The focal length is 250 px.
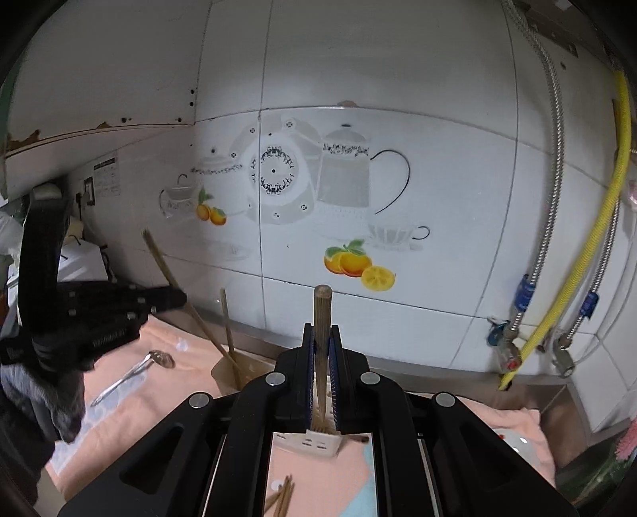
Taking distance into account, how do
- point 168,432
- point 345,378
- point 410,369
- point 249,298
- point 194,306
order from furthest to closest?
1. point 194,306
2. point 249,298
3. point 410,369
4. point 345,378
5. point 168,432

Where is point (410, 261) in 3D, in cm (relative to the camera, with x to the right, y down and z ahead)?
(11.9, -1.2, 29.9)

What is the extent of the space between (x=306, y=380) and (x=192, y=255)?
1.352ft

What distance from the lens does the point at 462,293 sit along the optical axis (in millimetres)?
292

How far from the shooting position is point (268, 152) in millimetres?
293

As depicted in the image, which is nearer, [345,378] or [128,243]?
[345,378]

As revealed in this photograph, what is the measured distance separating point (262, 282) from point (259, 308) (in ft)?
0.179

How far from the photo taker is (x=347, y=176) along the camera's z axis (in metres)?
0.279

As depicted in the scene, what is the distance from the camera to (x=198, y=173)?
1.105 ft

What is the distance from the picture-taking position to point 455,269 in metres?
0.283

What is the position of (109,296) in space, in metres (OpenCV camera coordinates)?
(-0.183, 0.023, 0.156)

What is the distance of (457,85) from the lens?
18.7 cm

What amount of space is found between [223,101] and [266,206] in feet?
0.585

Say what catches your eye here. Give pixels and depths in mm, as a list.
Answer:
- metal spoon (135, 372): 388 mm
- caddy (235, 370): 338 mm

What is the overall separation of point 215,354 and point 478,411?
20.36 inches

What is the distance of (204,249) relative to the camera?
15.65 inches

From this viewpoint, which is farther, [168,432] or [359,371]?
[359,371]

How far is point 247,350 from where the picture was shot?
0.428 meters
